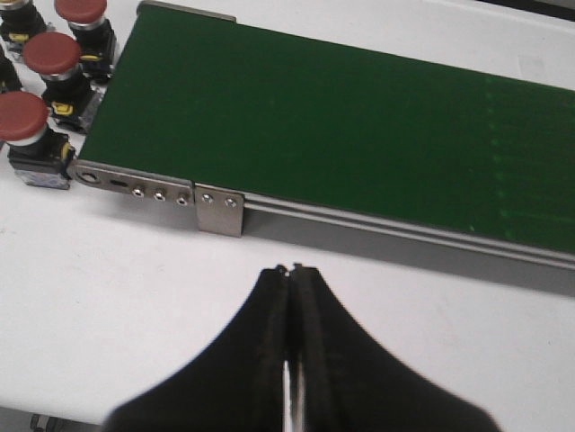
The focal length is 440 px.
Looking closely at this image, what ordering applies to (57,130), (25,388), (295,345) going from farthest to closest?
(57,130) → (25,388) → (295,345)

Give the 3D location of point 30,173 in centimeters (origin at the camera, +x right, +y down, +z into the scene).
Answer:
(-18.8, -1.7, 32.4)

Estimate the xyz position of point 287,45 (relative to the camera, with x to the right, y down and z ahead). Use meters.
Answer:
(0.000, -0.120, 0.352)

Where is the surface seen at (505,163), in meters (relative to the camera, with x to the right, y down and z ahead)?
(0.158, -0.024, 0.323)

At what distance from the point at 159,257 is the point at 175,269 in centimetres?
1.5

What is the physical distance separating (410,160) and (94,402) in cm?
26.3

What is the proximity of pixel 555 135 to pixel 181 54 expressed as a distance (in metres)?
0.29

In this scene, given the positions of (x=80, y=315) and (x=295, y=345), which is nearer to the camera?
(x=295, y=345)

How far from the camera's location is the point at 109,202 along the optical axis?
13.60 inches

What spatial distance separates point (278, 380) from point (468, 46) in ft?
1.61

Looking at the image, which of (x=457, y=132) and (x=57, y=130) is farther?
(x=57, y=130)

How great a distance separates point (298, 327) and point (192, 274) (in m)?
0.24

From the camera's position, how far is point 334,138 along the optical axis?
1.035 ft

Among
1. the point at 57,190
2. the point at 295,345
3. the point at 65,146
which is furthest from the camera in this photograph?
the point at 57,190

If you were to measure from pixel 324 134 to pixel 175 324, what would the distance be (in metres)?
0.17

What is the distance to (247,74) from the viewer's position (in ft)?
1.09

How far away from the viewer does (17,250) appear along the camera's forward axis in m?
0.32

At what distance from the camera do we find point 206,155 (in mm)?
295

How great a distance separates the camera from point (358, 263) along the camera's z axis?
0.35 meters

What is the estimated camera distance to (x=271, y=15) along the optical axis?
46.5 centimetres

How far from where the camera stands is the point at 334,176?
300 mm

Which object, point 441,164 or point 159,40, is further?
point 159,40

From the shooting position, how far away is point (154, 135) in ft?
0.98
